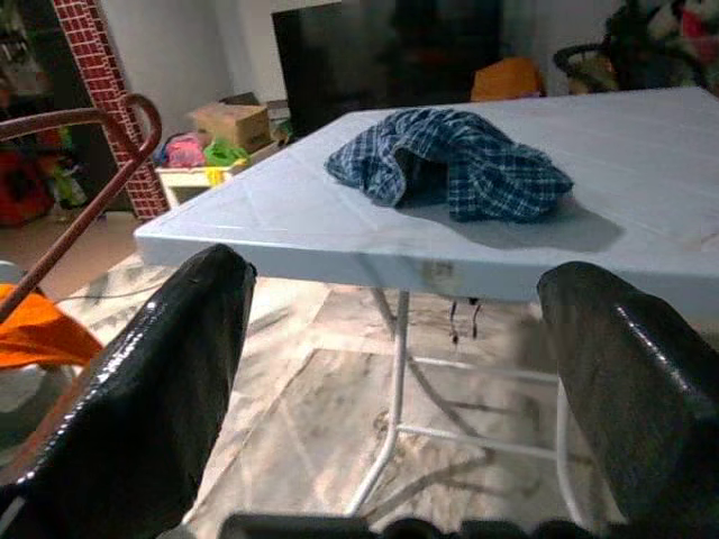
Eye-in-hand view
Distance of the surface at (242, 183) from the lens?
Around 71.5 cm.
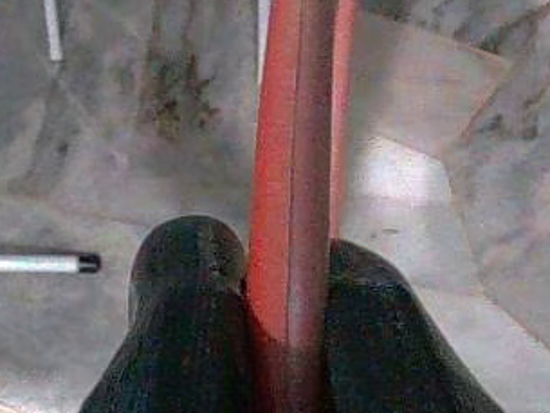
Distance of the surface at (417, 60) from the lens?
Around 113.8 cm.
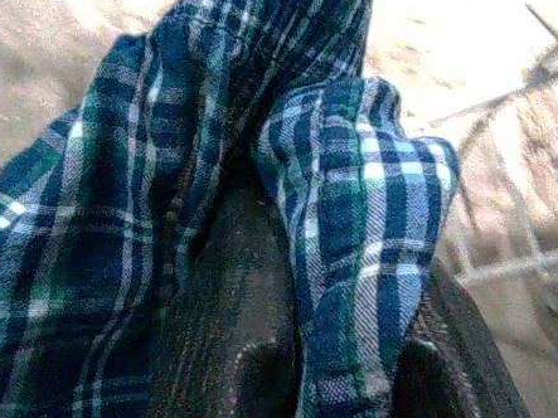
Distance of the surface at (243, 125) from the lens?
Around 8.6 cm.
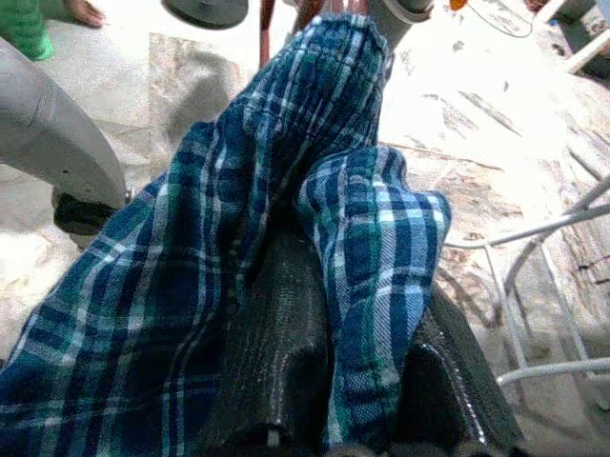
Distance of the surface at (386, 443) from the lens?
Around 5.4 cm.
